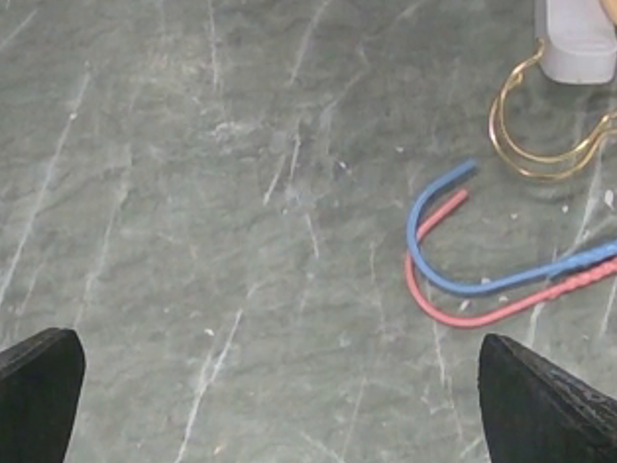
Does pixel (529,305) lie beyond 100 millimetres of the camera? yes
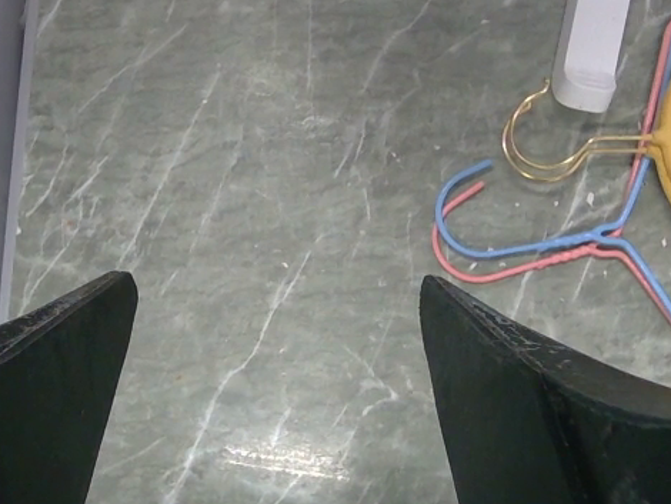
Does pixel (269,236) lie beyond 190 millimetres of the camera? yes
